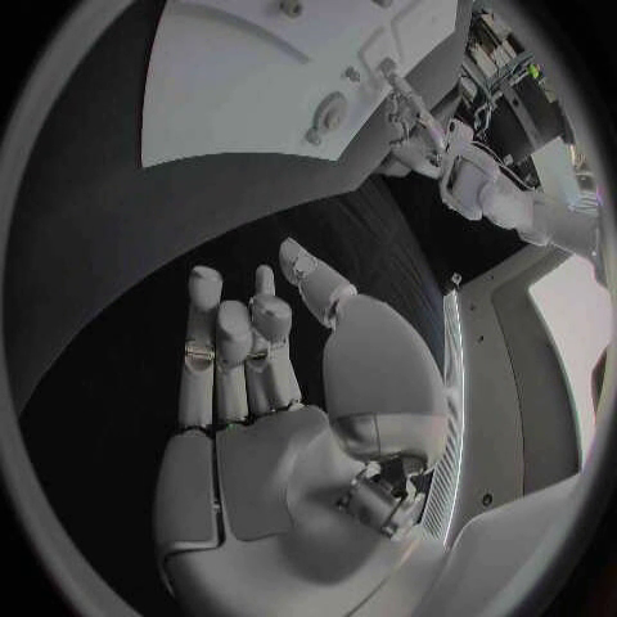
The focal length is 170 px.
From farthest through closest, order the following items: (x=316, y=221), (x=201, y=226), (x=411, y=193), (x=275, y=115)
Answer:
(x=411, y=193), (x=316, y=221), (x=201, y=226), (x=275, y=115)

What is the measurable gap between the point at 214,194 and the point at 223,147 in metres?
0.067

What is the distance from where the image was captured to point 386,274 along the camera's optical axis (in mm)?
1604

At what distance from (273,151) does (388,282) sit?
165.4cm

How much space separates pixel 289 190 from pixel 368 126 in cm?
24.2

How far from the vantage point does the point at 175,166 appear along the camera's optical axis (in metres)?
0.125

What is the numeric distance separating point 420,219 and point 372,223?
159.5 cm

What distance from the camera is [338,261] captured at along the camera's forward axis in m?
1.245

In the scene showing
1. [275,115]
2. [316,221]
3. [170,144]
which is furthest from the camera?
[316,221]

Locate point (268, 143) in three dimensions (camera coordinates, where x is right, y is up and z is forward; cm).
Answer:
(-4.7, 17.6, 19.0)

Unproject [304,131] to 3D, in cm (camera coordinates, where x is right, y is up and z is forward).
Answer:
(0.1, 21.5, 21.4)

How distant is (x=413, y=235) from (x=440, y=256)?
65.5 centimetres

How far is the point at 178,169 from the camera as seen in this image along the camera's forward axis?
130mm

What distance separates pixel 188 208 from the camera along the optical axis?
183 mm

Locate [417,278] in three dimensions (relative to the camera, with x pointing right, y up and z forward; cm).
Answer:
(159.6, 32.3, 210.2)

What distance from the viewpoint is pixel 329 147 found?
0.965ft

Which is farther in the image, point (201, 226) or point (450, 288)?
point (450, 288)

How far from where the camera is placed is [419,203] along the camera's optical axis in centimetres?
235.9

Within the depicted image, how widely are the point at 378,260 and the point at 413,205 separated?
176.7 centimetres

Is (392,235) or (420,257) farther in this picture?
(420,257)

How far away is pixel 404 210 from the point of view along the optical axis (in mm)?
2543

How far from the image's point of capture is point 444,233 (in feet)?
7.677
